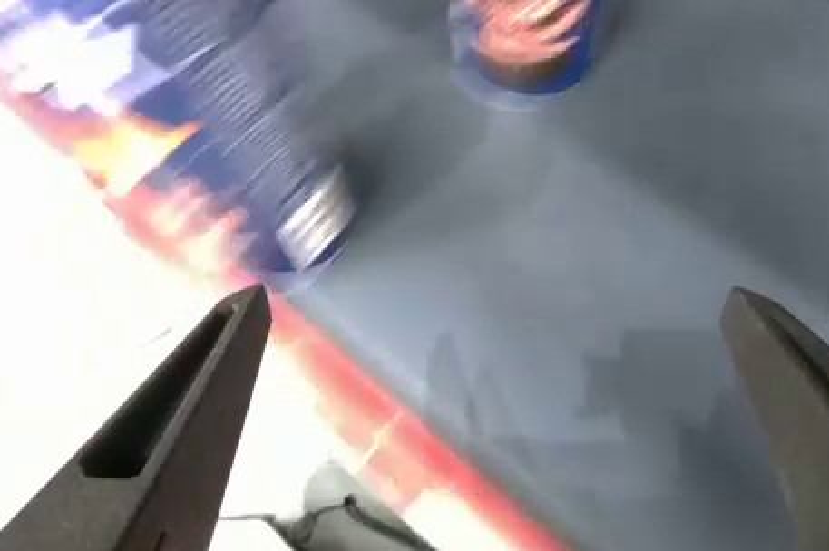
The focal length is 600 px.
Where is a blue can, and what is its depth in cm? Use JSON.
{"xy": [525, 38], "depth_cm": 24.5}
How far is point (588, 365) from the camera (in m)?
0.24
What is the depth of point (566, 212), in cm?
26.0
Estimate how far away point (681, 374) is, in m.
0.23
